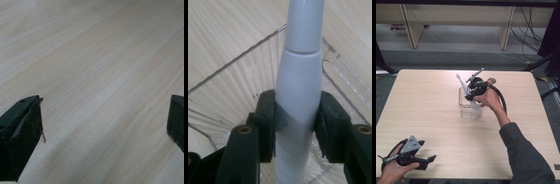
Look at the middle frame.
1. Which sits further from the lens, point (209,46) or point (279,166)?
point (209,46)
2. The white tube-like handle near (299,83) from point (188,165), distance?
~0.055 meters
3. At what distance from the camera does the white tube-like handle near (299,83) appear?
~0.080 meters
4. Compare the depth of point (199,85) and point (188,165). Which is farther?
point (199,85)
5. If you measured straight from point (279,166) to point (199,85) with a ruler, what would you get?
~0.150 meters
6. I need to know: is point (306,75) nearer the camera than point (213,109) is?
yes
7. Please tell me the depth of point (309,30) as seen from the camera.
~0.072 meters
